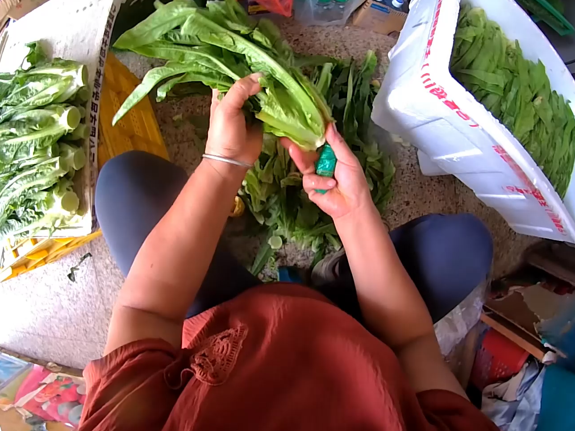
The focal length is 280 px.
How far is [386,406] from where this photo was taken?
162 millimetres

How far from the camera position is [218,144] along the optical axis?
279 mm

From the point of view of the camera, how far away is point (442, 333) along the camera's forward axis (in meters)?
0.708

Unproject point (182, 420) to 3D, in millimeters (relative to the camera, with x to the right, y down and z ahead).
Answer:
(-70, 141, 139)

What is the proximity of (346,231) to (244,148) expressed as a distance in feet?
0.545

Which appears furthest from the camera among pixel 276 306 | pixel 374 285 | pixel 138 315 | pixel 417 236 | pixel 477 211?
pixel 477 211

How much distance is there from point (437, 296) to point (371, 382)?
203 mm

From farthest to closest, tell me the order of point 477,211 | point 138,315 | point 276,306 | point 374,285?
1. point 477,211
2. point 374,285
3. point 276,306
4. point 138,315

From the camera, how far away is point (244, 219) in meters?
0.714

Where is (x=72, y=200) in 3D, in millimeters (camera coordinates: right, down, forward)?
(-311, -23, 309)

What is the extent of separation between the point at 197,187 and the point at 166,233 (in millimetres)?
60

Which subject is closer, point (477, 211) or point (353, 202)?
point (353, 202)

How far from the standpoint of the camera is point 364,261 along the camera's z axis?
0.339 meters

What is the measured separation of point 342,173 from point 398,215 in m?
0.522

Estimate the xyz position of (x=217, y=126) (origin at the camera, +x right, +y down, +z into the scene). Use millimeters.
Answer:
(-72, -93, 270)

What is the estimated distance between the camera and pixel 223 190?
0.955ft

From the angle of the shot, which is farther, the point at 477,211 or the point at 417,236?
the point at 477,211

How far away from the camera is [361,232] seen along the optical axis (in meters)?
0.341

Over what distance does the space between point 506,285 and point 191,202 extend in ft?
3.586

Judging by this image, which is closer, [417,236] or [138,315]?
[138,315]

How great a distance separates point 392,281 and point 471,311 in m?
0.687

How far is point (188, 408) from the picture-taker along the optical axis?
15.0cm

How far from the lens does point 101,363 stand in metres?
0.178
